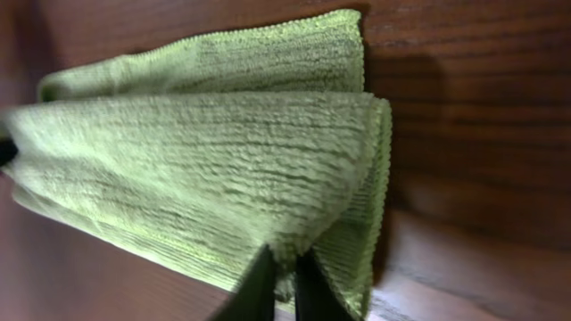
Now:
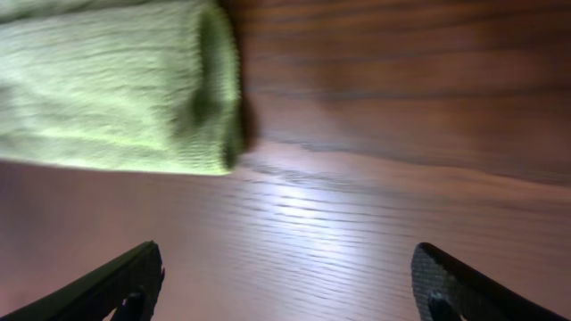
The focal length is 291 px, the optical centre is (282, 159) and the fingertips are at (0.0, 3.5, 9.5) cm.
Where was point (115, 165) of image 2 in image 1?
[193, 274]
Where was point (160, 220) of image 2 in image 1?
out of view
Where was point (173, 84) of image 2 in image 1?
[323, 205]
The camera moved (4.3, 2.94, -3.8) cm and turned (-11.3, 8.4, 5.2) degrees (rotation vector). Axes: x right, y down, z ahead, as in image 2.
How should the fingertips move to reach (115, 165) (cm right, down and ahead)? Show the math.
In image 1: (193, 274)
Lens distortion: small
Without the rotation = (193, 274) rotated by (11.3, -8.4, -5.2) degrees = (159, 225)
Shift in y = 225 − 165 = 60 px
Pixels from centre = 225 − 159 = 66 px
Depth = (focal length × move down − pixels from centre × move ahead) / shift = (291 × 2.94 − 66 × (-3.8)) / 60 = (855.54 − (-250.8)) / 60 = 1106.34 / 60 = 18.4 cm
Right of the camera ≈ -10.7 cm
Down from the camera ≈ 0.4 cm
From the fingertips = (right, down, depth) − fingertips = (-10.7, 0.4, 18.4) − (0.0, 3.5, 9.5) = (-10.7, -3.1, 8.9) cm
Is that point where the fingertips would close? no
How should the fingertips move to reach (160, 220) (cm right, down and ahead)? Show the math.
In image 1: out of view, so can't triangulate
Estimated depth ≈ 21.2 cm
Right of the camera = (x − centre x) × depth / focal length = (160 − 282) × 21.2 / 291 = -8.9 cm
Down from the camera = (y − centre y) × depth / focal length = (220 − 159) × 21.2 / 291 = 4.4 cm
From the fingertips = (right, down, depth) − fingertips = (-8.9, 4.4, 21.2) − (0.0, 3.5, 9.5) = (-8.9, 0.9, 11.7) cm
Is that point where the fingertips would close? no
